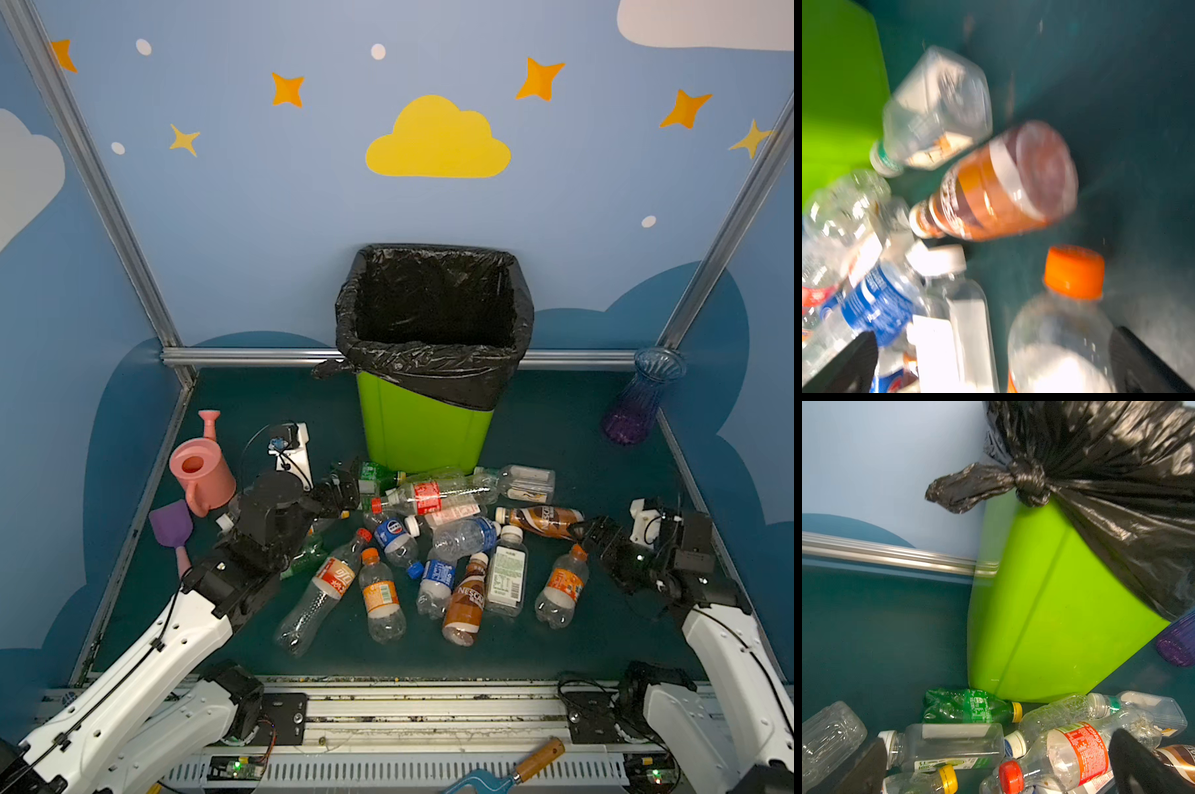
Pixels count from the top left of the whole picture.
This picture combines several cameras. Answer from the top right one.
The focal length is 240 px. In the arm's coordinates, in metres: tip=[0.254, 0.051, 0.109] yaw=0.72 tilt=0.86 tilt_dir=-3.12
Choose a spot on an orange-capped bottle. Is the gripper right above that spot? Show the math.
Orange-capped bottle: at (1061, 342)
Going straight down, the gripper lands at: (1039, 307)
Offset right in the image: about 0.013 m
Offset up in the image: about -0.010 m
Image right, in the arm's axes = (cos(yaw), sin(yaw)) = (cos(0.72), sin(0.72)) = (0.752, 0.659)
Image up, in the arm's axes = (-sin(yaw), cos(yaw)) = (-0.659, 0.752)
Move = offset right * image right + offset up * image up = 0.013 * (0.752, 0.659) + (-0.010) * (-0.659, 0.752) = (0.016, 0.001) m
New position = tip + move = (0.254, 0.051) + (0.016, 0.001) = (0.270, 0.052) m
Distance to move = sqrt(0.016^2 + 0.001^2) = 0.016 m
Lined up (within 0.02 m)? 0.016 < 0.02, so yes
